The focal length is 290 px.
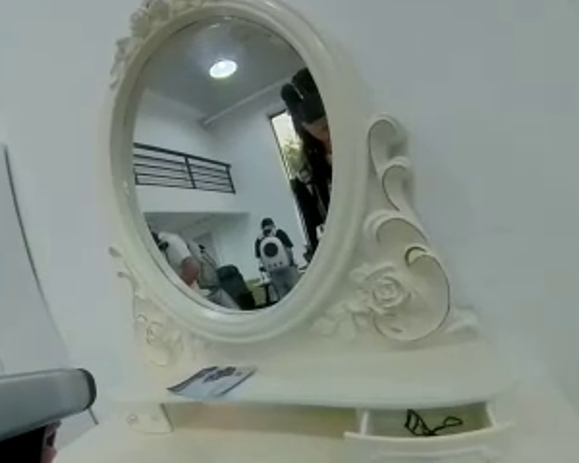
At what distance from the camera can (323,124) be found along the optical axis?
44.1 centimetres

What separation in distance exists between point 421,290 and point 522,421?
0.223 metres

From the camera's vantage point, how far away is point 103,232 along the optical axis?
70.2cm

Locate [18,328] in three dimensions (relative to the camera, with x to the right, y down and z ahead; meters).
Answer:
(-1.028, 0.287, 0.798)

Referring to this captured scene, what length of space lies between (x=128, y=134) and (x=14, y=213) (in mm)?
835

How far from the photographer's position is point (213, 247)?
1.827ft

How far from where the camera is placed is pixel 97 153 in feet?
1.971

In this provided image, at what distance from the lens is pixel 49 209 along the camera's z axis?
83.9cm

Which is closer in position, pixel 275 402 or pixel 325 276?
pixel 275 402

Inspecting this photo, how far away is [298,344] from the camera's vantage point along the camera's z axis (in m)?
0.456

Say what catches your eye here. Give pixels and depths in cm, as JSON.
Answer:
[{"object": "small drawer", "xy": [429, 450], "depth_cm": 20.6}]

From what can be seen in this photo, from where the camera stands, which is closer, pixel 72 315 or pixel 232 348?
pixel 232 348

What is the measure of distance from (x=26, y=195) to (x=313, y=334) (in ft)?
3.978

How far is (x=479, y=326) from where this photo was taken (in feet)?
1.165

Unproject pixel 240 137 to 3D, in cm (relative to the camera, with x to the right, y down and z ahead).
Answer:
(-8.3, -16.6, 52.3)

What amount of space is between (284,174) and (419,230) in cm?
22.6

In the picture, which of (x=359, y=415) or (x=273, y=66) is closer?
(x=359, y=415)

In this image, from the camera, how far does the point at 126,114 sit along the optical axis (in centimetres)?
59.6
